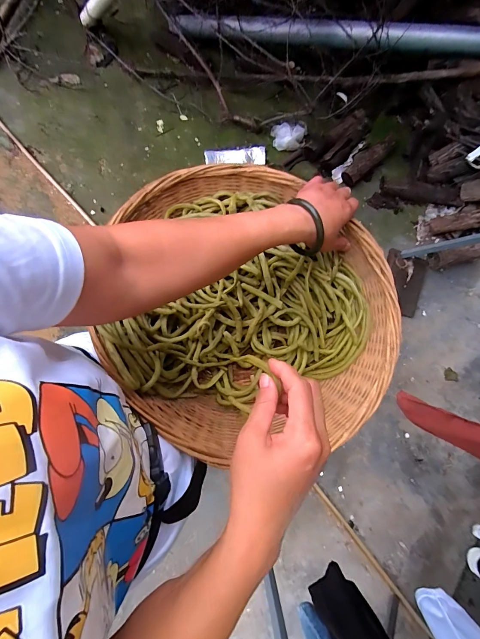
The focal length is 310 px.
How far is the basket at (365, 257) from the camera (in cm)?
45.9
